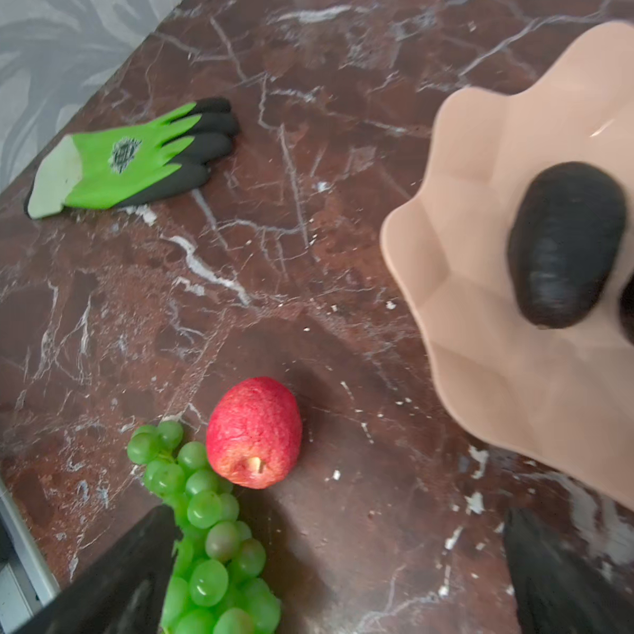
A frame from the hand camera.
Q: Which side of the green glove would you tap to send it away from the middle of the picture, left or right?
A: right
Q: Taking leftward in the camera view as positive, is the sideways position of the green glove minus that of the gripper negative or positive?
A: positive
